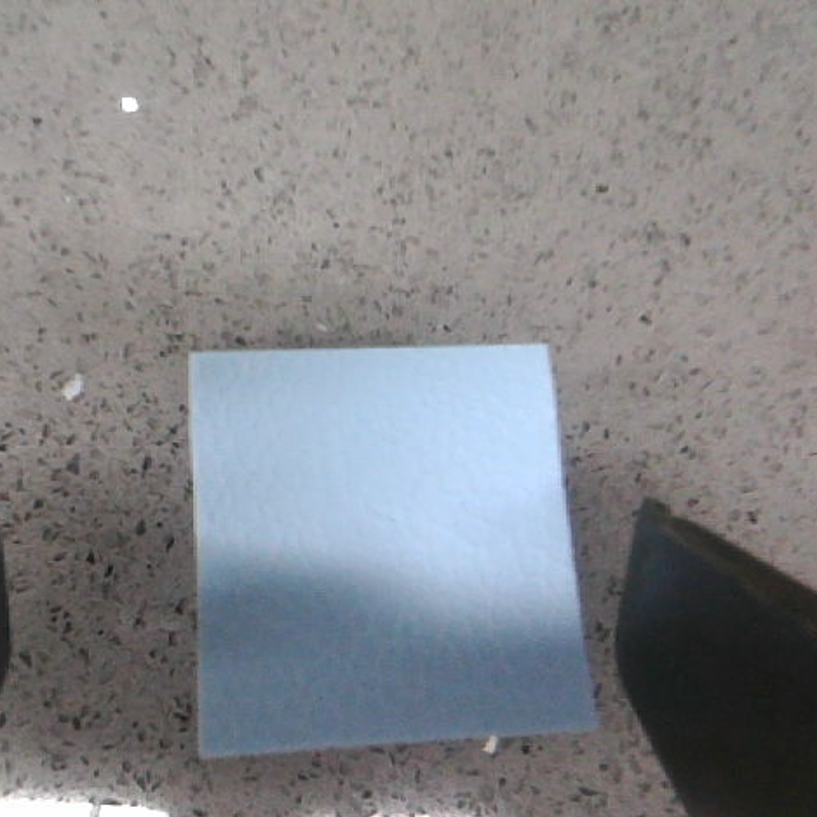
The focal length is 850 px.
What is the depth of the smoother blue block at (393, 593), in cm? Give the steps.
Real span ≈ 5.9 cm
Opposite edges: (386, 349), (398, 741)
Apparent span = √((398 - 386)² + (741 - 349)²) = 392 px
Distance from the camera = focal length · real span / apparent span = 850 · 5.9 / 392 = 12.8 cm
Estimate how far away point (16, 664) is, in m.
0.178
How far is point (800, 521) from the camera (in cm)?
20.1
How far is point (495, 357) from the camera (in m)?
0.141
